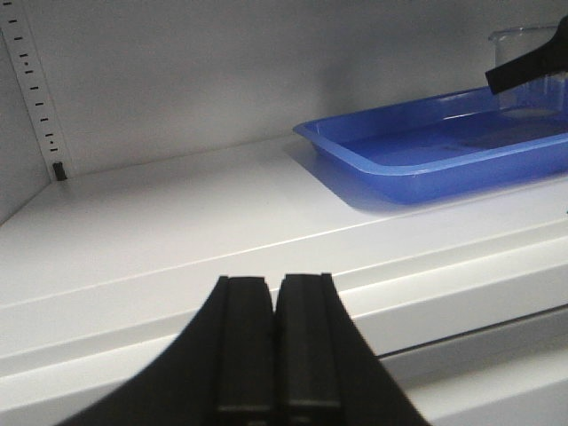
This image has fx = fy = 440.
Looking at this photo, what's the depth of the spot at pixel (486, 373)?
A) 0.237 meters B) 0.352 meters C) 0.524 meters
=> A
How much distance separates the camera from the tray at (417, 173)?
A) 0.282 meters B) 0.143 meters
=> A
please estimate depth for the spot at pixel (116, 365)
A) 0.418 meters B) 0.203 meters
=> B
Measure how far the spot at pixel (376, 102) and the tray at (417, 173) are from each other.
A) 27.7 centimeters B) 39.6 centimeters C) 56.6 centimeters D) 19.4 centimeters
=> B
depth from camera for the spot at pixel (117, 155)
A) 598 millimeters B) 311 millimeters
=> A
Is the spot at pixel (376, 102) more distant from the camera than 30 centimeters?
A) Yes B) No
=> A
